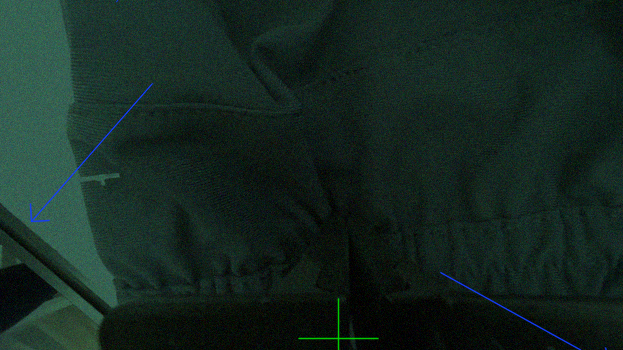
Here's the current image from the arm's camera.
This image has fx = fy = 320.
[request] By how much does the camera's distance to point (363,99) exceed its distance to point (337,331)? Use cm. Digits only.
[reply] 6.4
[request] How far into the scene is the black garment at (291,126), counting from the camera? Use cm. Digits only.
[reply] 9.9
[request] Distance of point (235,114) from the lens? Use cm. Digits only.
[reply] 9.7
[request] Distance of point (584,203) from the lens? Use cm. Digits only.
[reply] 10.2
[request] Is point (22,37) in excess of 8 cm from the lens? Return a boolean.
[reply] true
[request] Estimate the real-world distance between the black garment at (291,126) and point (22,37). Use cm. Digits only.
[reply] 9.1
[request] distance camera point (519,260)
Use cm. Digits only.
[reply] 10.4
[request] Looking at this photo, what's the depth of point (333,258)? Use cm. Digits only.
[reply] 7.2
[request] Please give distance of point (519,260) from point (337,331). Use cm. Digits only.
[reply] 9.7
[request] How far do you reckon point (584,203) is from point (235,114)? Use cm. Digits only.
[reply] 11.6
